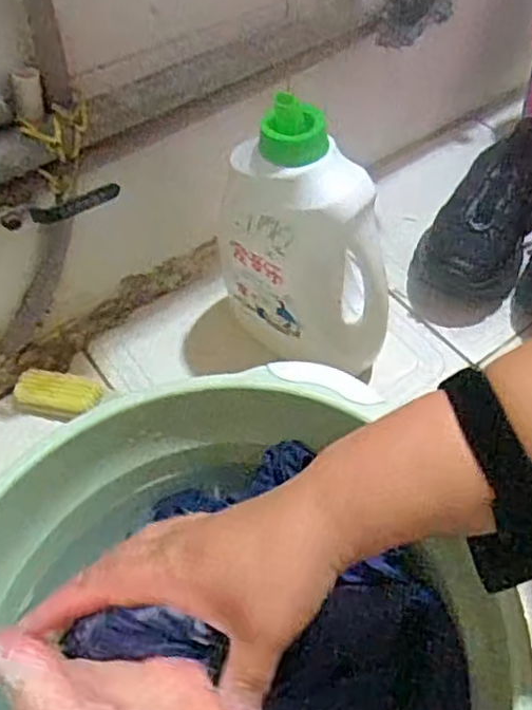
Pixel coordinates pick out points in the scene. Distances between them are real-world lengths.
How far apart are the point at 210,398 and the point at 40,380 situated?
241 mm

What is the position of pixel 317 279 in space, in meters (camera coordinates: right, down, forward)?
(0.045, -0.067, 0.591)

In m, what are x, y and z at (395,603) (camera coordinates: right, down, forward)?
(0.087, 0.164, 0.459)

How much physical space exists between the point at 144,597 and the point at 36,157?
0.345m

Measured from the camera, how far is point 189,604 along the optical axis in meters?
0.325

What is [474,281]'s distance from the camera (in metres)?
0.709

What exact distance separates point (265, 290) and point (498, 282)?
25.9 cm

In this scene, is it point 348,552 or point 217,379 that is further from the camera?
point 217,379

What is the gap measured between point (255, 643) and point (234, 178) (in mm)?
373

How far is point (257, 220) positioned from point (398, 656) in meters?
0.342

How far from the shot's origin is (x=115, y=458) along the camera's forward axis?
52.6 cm

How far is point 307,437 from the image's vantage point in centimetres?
52.7

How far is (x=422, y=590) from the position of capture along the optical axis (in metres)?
0.462

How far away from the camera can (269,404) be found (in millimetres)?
512

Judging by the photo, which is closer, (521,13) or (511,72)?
(521,13)

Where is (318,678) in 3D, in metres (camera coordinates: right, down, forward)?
(0.033, 0.199, 0.435)

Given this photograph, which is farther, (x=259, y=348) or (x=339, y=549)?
(x=259, y=348)

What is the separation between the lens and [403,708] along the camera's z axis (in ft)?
1.379

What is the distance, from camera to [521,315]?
0.680 metres

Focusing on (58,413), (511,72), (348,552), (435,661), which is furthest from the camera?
(511,72)

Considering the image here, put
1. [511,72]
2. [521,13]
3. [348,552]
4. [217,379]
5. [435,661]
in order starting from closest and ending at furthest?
[348,552] → [435,661] → [217,379] → [521,13] → [511,72]

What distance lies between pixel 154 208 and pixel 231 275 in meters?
0.144

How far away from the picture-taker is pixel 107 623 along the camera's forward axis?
0.328 metres
